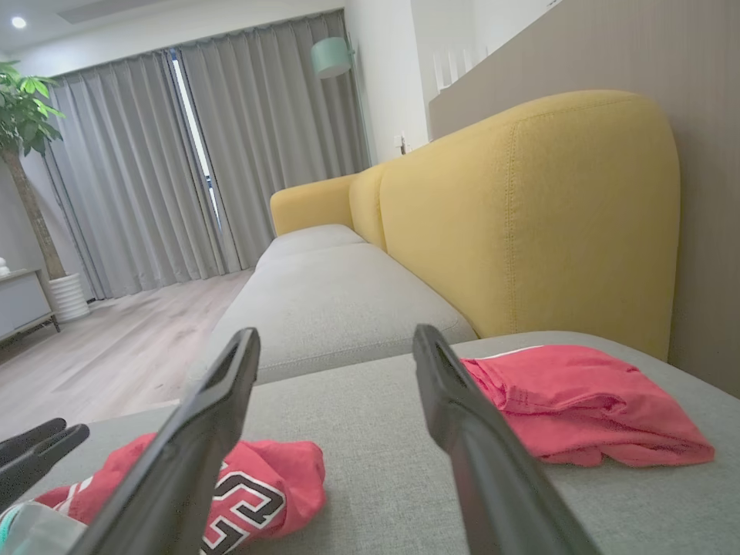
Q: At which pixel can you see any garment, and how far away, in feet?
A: x=270, y=478, 0.7 ft
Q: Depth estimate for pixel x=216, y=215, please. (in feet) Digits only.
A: 11.6
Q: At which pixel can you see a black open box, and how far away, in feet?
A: Black open box not found
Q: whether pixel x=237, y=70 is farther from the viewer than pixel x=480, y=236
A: Yes
